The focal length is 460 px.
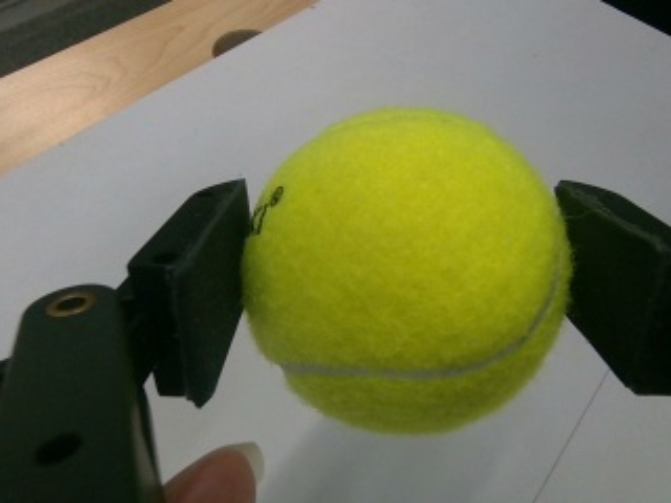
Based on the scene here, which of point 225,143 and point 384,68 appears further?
point 384,68

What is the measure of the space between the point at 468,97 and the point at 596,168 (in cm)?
9.5

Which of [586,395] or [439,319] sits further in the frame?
[586,395]

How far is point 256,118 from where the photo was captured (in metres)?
0.280

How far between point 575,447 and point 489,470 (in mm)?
41

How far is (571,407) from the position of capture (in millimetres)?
199

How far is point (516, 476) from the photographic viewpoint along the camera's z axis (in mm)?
183

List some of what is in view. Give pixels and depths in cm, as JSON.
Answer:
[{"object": "tennis ball", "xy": [403, 265], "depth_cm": 8.0}]

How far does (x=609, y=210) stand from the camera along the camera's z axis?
0.293 feet

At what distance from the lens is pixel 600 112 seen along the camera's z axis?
301 millimetres

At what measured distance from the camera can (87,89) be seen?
320 mm

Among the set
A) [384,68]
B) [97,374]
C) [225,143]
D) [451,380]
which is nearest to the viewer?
[97,374]

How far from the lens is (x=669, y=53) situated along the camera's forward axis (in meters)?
0.336

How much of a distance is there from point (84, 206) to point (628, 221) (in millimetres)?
247

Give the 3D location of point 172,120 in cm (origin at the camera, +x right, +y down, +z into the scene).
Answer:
(-9.6, -7.8, 27.8)

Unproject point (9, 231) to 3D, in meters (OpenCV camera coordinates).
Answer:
(-0.161, -0.010, 0.237)

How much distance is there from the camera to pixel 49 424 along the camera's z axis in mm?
55

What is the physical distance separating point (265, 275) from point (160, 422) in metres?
0.128
